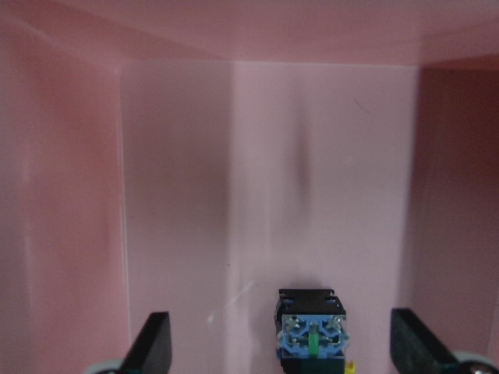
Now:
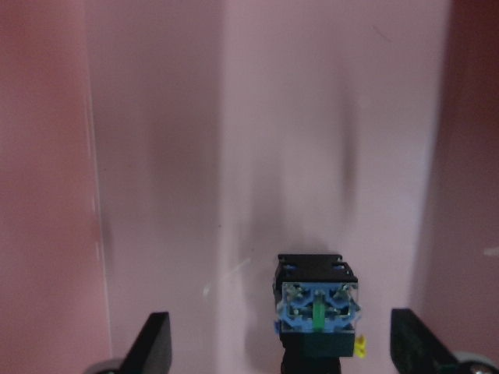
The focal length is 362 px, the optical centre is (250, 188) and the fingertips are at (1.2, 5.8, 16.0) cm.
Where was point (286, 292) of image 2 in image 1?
[286, 323]
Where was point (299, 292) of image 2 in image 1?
[296, 323]
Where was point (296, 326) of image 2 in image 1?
[294, 353]
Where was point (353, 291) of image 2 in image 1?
[343, 321]
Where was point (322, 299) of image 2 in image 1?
[316, 329]
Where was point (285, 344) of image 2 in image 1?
[285, 368]
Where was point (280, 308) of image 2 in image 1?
[280, 337]
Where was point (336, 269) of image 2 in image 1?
[328, 302]
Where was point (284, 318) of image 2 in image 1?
[283, 345]
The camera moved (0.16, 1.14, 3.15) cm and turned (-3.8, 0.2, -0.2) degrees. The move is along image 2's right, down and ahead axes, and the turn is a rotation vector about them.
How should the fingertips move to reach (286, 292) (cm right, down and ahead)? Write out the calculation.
In image 1: (286, 323)
Lens distortion: small
Without the rotation = (286, 323) rotated by (3.8, -0.2, 0.2) degrees = (284, 296)
Disparity in y = 296 − 292 = 4 px, too small to triangulate
Depth ≈ 15.6 cm
Right of the camera = (x − centre x) × depth ÷ focal length = (286 − 250) × 15.6 ÷ 362 = 1.6 cm
Down from the camera = (y − centre y) × depth ÷ focal length = (292 − 188) × 15.6 ÷ 362 = 4.5 cm
Offset = (right, down, depth) − fingertips = (1.6, 4.5, 15.6) − (1.2, 5.8, 16.0) = (0.4, -1.3, -0.4) cm
Between the fingers? maybe
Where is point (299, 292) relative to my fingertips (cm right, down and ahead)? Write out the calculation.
In image 1: (296, 323)
Lens distortion: small
Without the rotation = (296, 323) rotated by (3.8, -0.2, 0.2) degrees = (293, 296)
Disparity in x = 293 − 299 = -6 px, too small to triangulate
Depth ≈ 15.5 cm
Right of the camera = (x − centre x) × depth ÷ focal length = (299 − 250) × 15.5 ÷ 362 = 2.1 cm
Down from the camera = (y − centre y) × depth ÷ focal length = (292 − 188) × 15.5 ÷ 362 = 4.5 cm
Offset = (right, down, depth) − fingertips = (2.1, 4.5, 15.5) − (1.2, 5.8, 16.0) = (0.9, -1.3, -0.5) cm
Between the fingers? maybe
